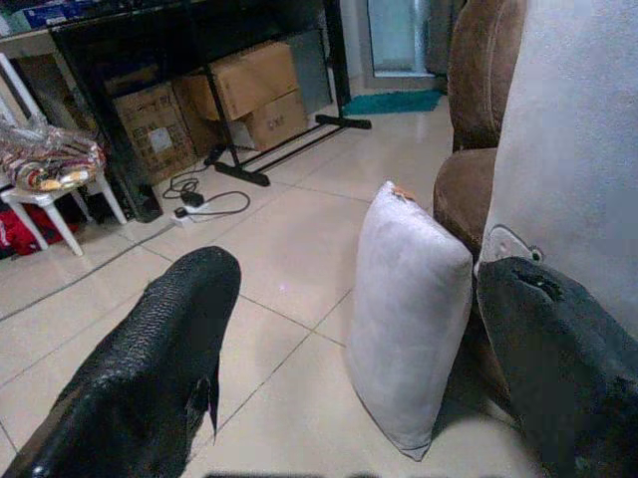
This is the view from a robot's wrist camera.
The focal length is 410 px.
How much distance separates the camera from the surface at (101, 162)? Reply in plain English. Measured from the camera, the surface at (101, 162) is 137.7 centimeters away.
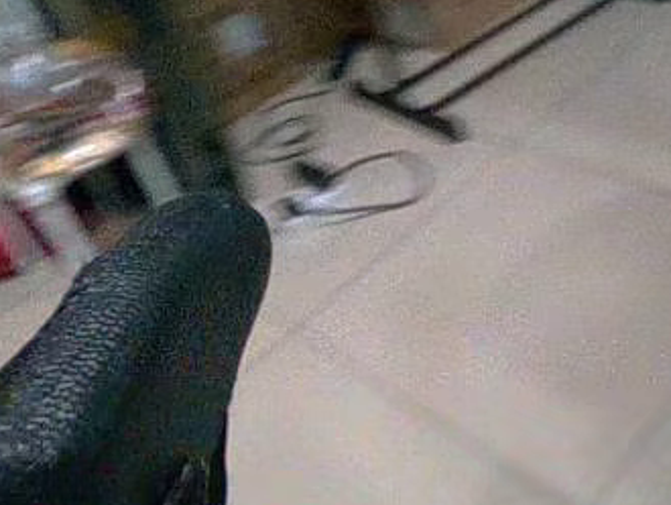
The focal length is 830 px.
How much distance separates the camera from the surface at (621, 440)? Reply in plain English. Measured from the camera, the surface at (621, 440) is 101.6 centimeters away.
